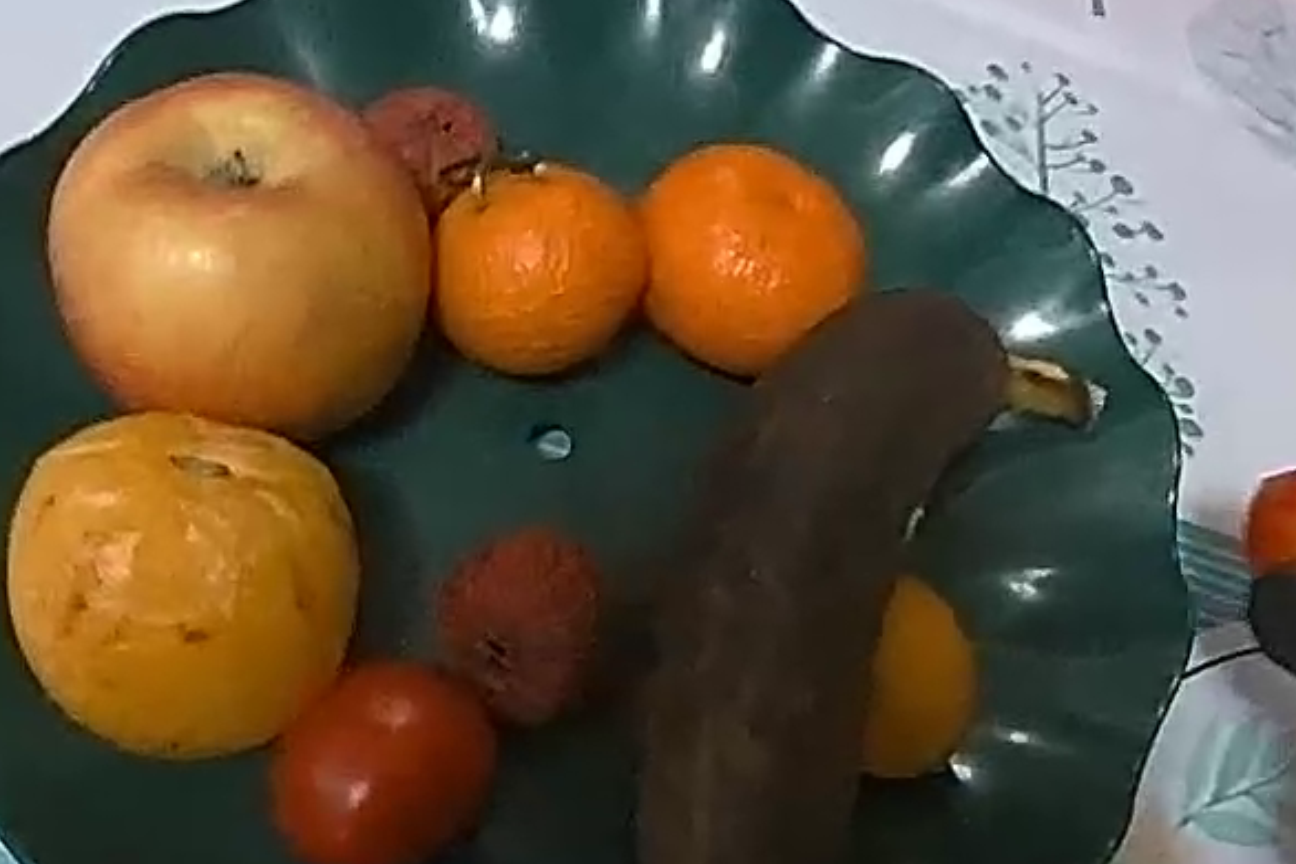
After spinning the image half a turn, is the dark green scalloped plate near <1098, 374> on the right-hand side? No
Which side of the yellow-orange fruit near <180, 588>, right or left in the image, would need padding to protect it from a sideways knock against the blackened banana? Right
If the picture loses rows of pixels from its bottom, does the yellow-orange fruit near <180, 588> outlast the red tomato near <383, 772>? Yes
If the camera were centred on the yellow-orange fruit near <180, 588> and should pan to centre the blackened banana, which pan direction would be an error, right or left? Left
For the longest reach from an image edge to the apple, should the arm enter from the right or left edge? Right
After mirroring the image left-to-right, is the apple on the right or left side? Right
